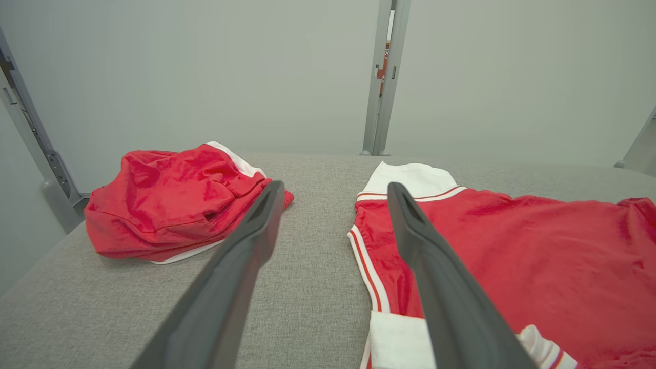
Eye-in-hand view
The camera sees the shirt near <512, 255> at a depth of 10 in.
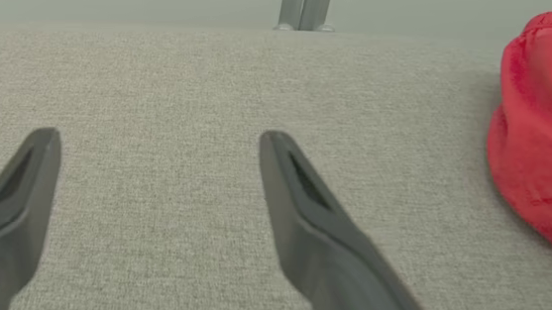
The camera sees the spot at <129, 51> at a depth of 15 in.
